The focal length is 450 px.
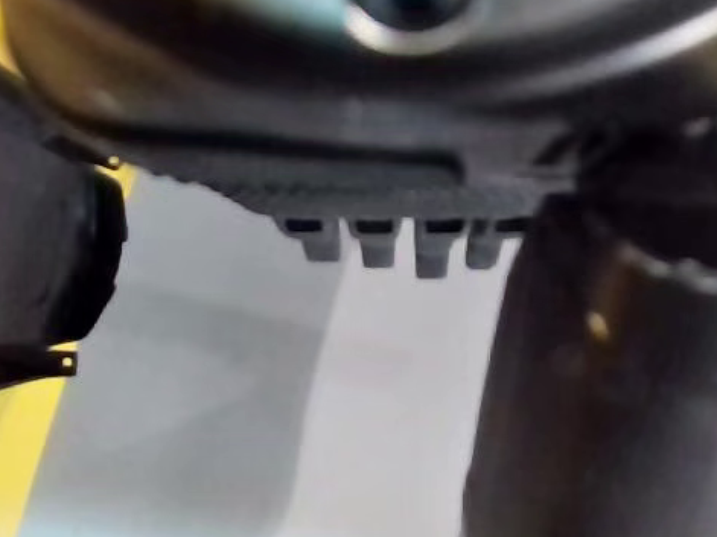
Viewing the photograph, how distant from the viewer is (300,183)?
6.7 cm

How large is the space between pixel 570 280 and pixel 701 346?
14 millimetres

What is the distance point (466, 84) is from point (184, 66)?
0.029 m

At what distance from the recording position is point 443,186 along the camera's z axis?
2.43 inches

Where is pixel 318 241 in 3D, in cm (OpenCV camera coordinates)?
(-1.0, -0.7, 12.1)

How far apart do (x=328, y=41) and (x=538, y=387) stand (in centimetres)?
4.4

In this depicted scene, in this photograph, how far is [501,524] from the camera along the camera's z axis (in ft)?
0.190

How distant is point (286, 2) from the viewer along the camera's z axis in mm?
47

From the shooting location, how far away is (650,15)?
0.147ft

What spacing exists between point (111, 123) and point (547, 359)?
5.8 centimetres

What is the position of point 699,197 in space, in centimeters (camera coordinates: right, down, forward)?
(3.7, -0.8, 4.6)

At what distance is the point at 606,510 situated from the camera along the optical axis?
0.046 metres

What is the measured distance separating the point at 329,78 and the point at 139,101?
22 mm

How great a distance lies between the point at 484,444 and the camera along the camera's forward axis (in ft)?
0.203

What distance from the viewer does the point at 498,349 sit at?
62 millimetres

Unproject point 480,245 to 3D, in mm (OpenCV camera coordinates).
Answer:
(32, -6, 117)

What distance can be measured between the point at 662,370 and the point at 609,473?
1.4 cm

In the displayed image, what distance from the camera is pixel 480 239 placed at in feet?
0.351
